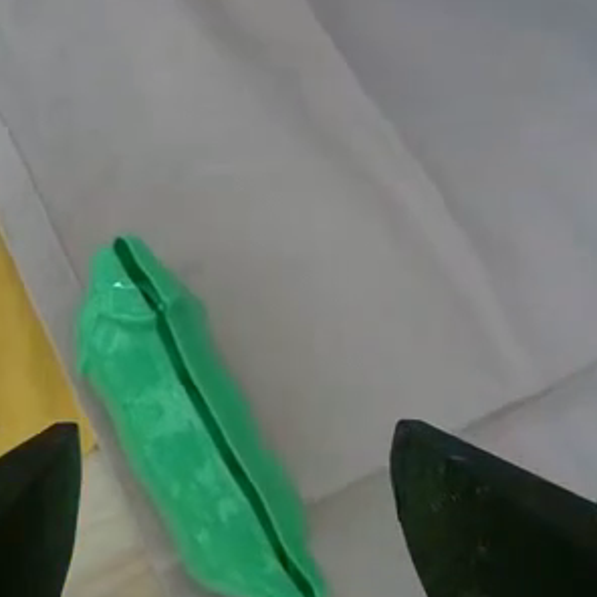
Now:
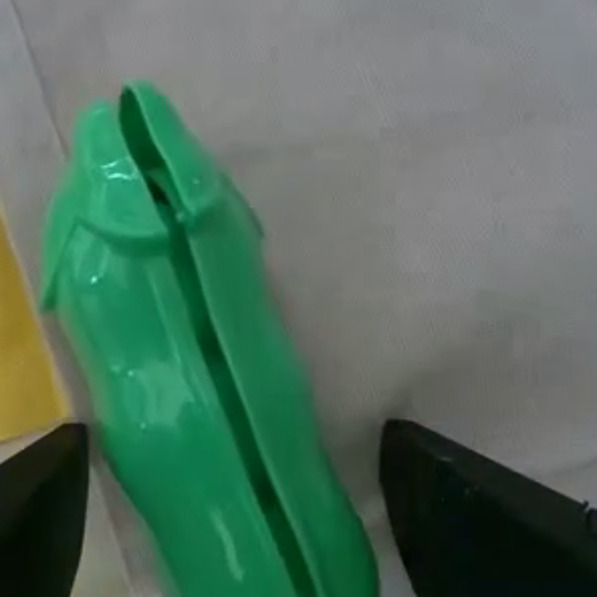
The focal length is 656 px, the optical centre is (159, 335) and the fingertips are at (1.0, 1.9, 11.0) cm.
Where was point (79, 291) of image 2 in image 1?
[101, 359]
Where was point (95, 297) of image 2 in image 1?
[112, 361]
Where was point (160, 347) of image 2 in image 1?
[156, 387]
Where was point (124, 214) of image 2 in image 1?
[126, 308]
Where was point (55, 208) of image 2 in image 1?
[77, 313]
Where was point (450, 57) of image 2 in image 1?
[313, 202]
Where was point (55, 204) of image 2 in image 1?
[76, 311]
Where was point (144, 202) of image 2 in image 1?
[139, 300]
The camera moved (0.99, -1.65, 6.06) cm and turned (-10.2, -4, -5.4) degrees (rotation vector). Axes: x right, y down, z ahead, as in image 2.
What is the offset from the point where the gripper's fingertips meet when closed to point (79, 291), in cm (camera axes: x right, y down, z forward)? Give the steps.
In image 1: (101, 359)
Lens distortion: small
With the camera's turn undone = (101, 359) rotated by (10.2, 4, 5.4) degrees = (150, 238)
Parallax in x = 150 - 79 = 71 px
Pixels from centre = 150 - 159 = -9 px
Depth = (focal length * move right - pixels from centre * move ahead) / parallax = (656 * 0.99 - (-9) * 6.06) / 71 = (649.44 - (-54.54)) / 71 = 703.98 / 71 = 9.9 cm
Right of the camera = (x - centre x) * depth / focal length = (79 - 159) * 9.9 / 656 = -1.2 cm
Down from the camera = (y - centre y) * depth / focal length = (291 - 335) * 9.9 / 656 = -0.7 cm
Offset = (right, down, depth) - fingertips = (-1.2, -0.7, 9.9) - (1.0, 1.9, 11.0) = (-2.2, -2.6, -1.1) cm
Would the fingertips close on that exact spot? no
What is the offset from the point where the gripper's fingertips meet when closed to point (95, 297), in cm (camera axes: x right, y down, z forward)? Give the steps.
In image 1: (112, 361)
Lens distortion: small
With the camera's turn undone = (112, 361) rotated by (10.2, 4, 5.4) degrees = (161, 241)
Parallax in x = 161 - 95 = 66 px
Pixels from centre = 161 - 159 = 2 px
Depth = (focal length * move right - pixels from centre * move ahead) / parallax = (656 * 0.99 - 2 * 6.06) / 66 = (649.44 - 12.12) / 66 = 637.32 / 66 = 9.7 cm
Right of the camera = (x - centre x) * depth / focal length = (95 - 159) * 9.7 / 656 = -0.9 cm
Down from the camera = (y - centre y) * depth / focal length = (297 - 335) * 9.7 / 656 = -0.6 cm
Offset = (right, down, depth) - fingertips = (-0.9, -0.6, 9.7) - (1.0, 1.9, 11.0) = (-1.9, -2.5, -1.3) cm
Would the fingertips close on that exact spot? no
